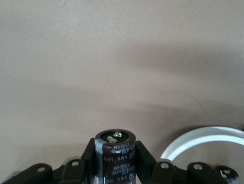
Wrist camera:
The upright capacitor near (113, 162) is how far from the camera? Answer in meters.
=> 0.127 m.
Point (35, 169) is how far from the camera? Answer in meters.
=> 0.113 m.
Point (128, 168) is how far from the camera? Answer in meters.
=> 0.132 m.
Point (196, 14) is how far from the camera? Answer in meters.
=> 0.219 m.
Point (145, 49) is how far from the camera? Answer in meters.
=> 0.238 m.
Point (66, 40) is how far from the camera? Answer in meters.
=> 0.252 m.
